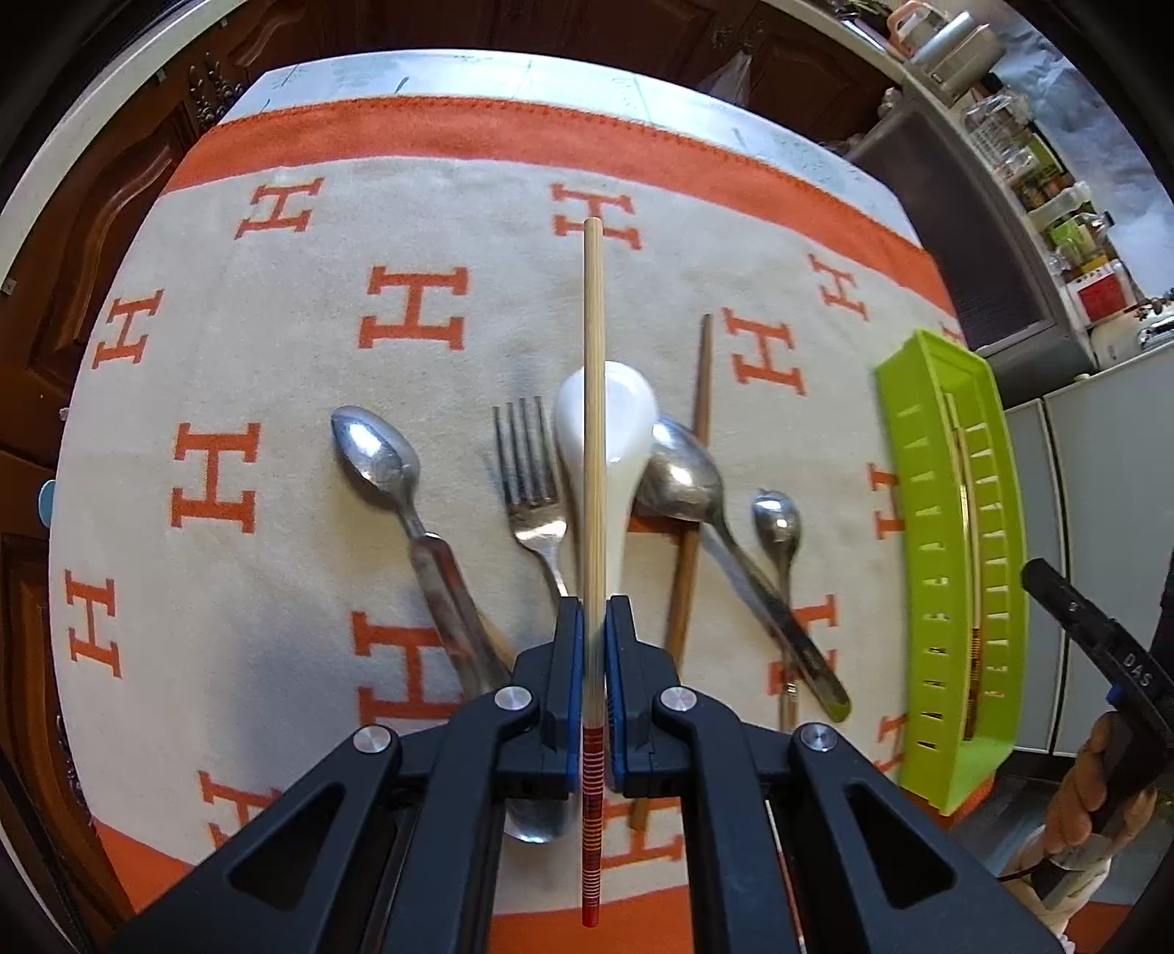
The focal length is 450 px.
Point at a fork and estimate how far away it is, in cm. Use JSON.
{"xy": [536, 511], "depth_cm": 17.0}
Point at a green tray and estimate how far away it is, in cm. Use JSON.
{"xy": [939, 398], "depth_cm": 19.2}
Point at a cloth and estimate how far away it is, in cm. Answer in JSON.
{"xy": [389, 256], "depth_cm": 17.4}
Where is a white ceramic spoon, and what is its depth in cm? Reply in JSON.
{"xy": [633, 412], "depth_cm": 17.2}
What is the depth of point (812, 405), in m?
0.220
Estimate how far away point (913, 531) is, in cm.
21.7
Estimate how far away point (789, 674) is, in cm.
18.6
